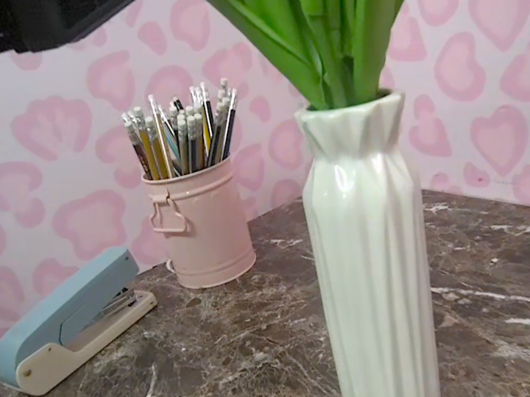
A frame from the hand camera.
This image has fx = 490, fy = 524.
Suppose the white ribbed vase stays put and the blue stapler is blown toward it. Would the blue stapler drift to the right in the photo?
Yes.
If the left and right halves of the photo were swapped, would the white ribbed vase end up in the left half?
Yes.
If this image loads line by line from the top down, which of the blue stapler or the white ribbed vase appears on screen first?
The white ribbed vase.
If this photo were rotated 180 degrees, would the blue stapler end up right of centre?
Yes.
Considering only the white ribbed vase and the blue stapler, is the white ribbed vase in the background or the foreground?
The foreground.
